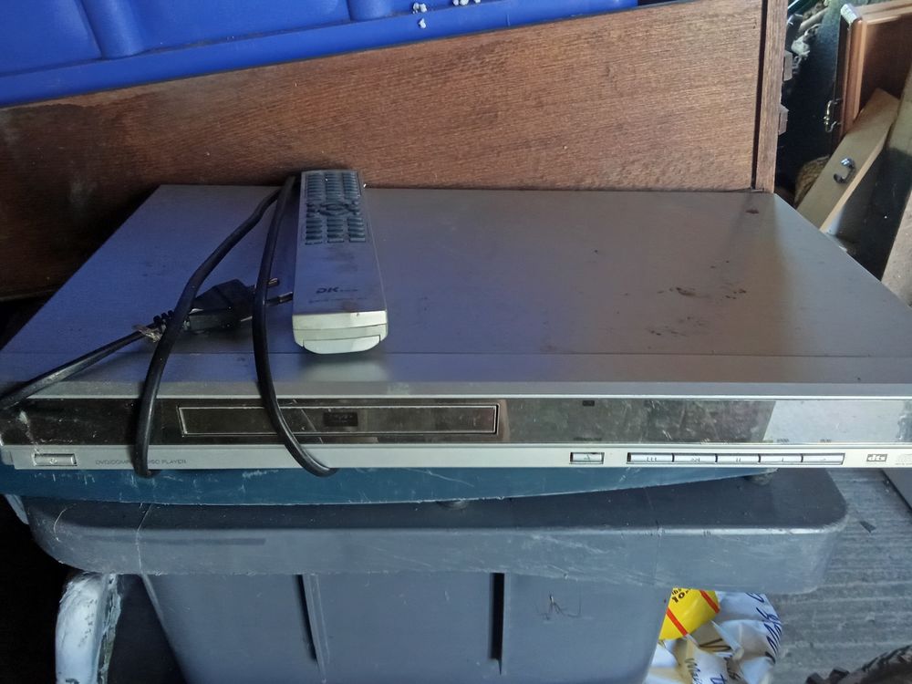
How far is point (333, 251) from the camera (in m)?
0.393
